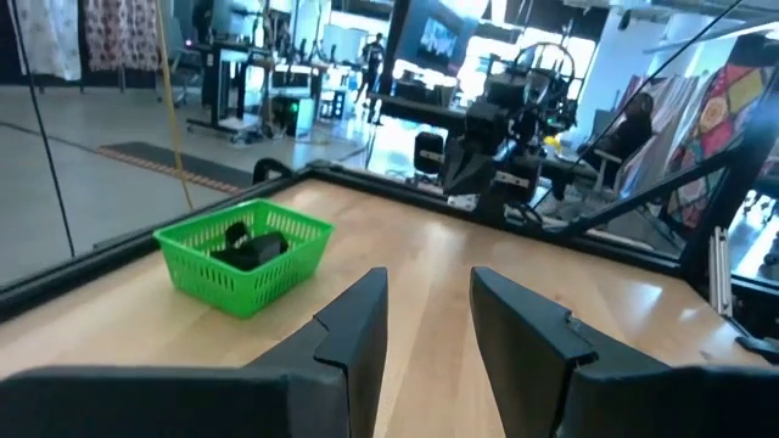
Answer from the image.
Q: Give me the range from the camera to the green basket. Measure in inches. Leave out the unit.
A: 14.3
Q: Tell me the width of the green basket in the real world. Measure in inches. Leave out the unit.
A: 6.6
